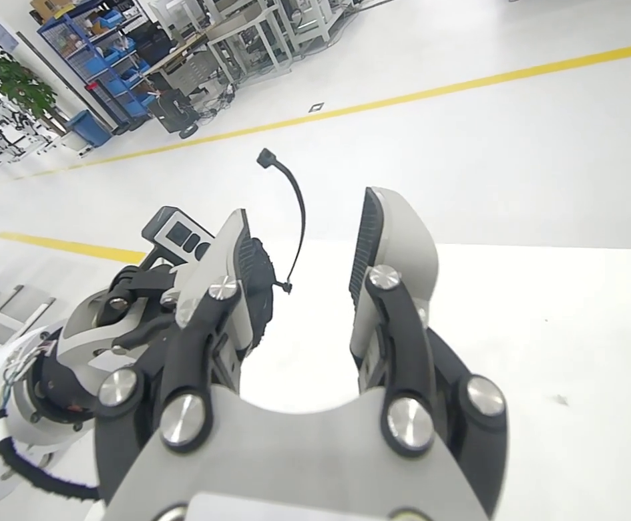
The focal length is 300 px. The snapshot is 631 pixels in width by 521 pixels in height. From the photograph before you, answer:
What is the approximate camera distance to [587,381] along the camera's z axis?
32.9 centimetres

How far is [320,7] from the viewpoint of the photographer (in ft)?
9.737

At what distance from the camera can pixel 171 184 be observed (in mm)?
2616

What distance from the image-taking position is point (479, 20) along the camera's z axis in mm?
2143

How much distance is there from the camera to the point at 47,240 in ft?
9.386

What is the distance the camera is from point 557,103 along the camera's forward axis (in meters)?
1.424

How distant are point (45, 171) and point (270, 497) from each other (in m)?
6.525

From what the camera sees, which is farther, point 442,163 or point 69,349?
point 442,163

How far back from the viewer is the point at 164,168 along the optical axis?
2905 millimetres

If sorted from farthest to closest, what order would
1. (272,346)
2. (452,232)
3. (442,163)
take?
1. (442,163)
2. (452,232)
3. (272,346)

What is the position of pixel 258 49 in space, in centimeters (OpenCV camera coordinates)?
(-74.6, -278.0, 342.7)

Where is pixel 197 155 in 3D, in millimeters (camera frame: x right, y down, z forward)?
(-1192, -1062, 2779)

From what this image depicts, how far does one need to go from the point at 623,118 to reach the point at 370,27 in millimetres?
2746

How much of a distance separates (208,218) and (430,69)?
196.5 cm

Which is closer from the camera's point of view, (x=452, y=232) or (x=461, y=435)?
(x=461, y=435)

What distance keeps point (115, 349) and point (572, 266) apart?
477mm

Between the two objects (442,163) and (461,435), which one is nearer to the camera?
(461,435)

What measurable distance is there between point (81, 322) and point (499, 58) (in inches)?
97.63

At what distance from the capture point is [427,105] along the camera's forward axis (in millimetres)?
1813

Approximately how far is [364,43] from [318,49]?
0.695 metres

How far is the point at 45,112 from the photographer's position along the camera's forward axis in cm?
408.5

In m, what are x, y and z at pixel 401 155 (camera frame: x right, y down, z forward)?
(0.490, -0.611, 1.649)

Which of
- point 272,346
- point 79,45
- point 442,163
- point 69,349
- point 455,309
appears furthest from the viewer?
point 79,45
